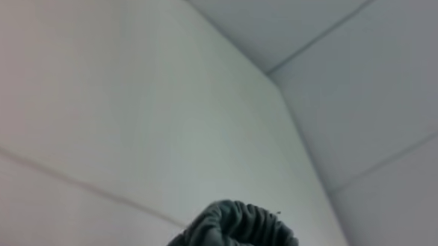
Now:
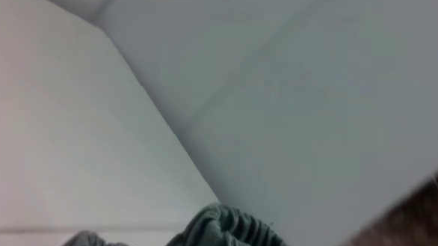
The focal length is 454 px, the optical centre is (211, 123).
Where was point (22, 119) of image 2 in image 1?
[222, 149]
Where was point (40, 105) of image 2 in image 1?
[233, 141]
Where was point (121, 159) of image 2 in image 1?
[285, 204]
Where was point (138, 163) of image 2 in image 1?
[297, 211]
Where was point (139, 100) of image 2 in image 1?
[297, 155]
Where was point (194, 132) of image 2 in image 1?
[344, 197]
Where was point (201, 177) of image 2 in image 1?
[344, 242]
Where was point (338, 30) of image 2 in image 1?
out of view
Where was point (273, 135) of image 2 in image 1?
[428, 220]
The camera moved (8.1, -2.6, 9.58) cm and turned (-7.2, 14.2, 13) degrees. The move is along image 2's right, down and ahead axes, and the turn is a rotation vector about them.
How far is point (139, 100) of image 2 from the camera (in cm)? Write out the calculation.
In image 1: (297, 155)
Lens distortion: small
Corrected for the turn = (297, 155) rotated by (7.2, -14.2, -13) degrees = (183, 91)
Shift in x = 183 - 139 = 44 px
Pixels from centre = 183 - 211 = -28 px
Depth = (focal length * move right - pixels from centre * move ahead) / shift = (454 * 8.1 - (-28) * 9.58) / 44 = (3677.4 - (-268.24)) / 44 = 3945.64 / 44 = 89.7 cm
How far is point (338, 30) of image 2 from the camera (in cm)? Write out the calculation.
In image 1: out of view, so can't triangulate
Estimated depth: about 78.4 cm
